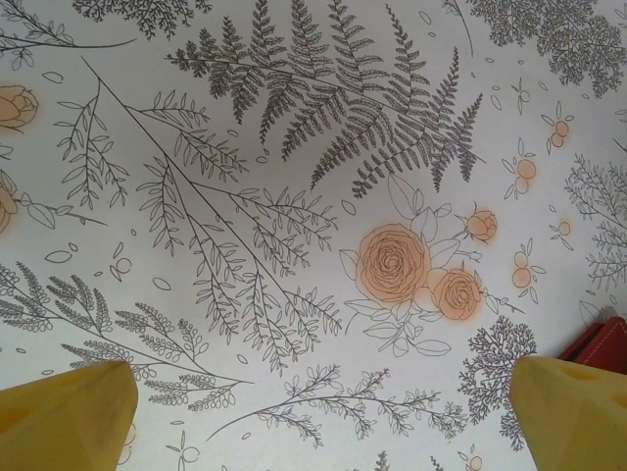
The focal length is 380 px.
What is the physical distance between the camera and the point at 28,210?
0.146 meters

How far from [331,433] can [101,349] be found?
0.108 m

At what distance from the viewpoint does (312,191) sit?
0.585 ft

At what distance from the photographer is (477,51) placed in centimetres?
20.7

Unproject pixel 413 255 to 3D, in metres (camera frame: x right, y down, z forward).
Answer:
(0.049, 0.010, 0.193)

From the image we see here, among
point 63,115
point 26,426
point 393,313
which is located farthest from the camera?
point 393,313

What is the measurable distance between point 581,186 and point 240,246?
0.203 meters

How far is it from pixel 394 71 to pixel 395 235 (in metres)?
0.083

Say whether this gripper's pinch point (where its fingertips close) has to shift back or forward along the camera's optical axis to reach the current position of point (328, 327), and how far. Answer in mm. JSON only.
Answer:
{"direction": "forward", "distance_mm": 85}

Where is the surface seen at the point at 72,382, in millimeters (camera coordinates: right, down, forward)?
(-51, 30, 79)

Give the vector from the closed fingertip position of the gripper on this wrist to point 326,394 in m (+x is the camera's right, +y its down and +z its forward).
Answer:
(0.003, 0.040, 0.084)

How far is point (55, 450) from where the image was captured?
0.067 metres

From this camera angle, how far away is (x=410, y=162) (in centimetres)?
19.4

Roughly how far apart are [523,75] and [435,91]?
0.199 feet

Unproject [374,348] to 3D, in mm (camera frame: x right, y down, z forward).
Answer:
(28, 55, 185)

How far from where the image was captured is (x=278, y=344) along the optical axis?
17.2 cm

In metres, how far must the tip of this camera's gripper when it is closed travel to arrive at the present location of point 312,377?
0.088

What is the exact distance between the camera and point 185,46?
164 mm

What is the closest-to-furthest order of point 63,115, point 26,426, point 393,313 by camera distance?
point 26,426 → point 63,115 → point 393,313

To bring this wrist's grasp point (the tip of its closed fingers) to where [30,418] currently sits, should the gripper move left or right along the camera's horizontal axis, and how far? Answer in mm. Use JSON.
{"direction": "left", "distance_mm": 51}

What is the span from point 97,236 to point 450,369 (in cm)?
17.8

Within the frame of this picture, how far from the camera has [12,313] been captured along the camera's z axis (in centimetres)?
14.4

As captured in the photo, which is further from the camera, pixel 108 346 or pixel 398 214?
pixel 398 214

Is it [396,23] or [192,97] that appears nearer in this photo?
[192,97]

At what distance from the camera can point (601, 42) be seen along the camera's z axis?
9.20 inches

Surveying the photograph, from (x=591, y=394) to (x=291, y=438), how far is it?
13.6cm
